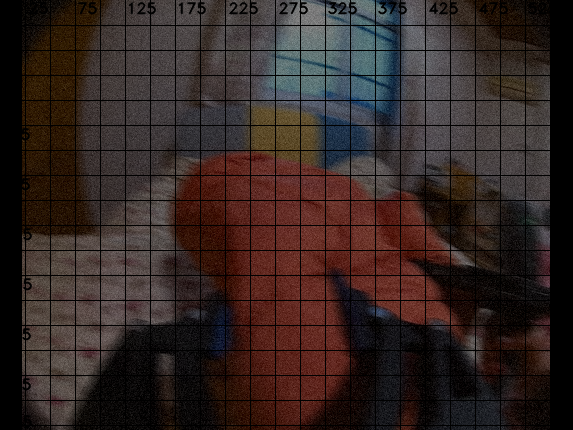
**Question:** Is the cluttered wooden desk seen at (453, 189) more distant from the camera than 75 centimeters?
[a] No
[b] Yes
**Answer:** [b] Yes

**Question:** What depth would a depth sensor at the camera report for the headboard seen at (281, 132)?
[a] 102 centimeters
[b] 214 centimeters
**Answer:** [a] 102 centimeters

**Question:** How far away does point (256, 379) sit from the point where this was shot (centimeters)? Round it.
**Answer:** 6 centimeters.

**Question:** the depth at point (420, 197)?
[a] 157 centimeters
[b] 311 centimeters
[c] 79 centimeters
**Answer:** [a] 157 centimeters

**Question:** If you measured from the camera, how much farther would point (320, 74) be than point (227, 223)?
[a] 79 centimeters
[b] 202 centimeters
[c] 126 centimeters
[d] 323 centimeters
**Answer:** [c] 126 centimeters

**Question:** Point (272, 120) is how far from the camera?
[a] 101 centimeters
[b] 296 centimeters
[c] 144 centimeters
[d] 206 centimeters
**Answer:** [a] 101 centimeters

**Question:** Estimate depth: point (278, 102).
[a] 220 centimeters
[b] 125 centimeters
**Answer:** [b] 125 centimeters

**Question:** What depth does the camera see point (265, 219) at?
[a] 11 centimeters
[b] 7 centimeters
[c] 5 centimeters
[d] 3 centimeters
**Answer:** [a] 11 centimeters

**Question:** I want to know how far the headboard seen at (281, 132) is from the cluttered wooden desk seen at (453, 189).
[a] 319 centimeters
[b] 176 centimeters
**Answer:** [b] 176 centimeters

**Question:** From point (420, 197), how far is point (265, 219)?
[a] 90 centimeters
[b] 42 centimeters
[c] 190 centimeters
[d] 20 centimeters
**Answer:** [c] 190 centimeters

